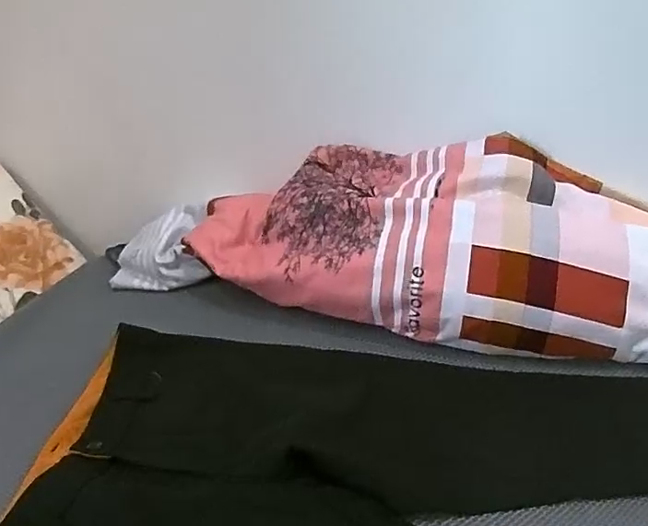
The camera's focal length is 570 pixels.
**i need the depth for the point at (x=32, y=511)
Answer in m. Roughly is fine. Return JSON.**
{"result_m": 0.37}

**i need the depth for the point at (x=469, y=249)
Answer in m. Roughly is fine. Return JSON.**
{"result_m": 0.54}

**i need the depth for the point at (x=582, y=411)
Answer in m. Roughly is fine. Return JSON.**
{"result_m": 0.46}

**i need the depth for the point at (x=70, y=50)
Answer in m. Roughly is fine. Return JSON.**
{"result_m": 0.82}

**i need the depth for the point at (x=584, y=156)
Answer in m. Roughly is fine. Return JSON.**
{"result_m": 0.63}

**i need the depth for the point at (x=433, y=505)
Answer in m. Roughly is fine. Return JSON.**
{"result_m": 0.37}

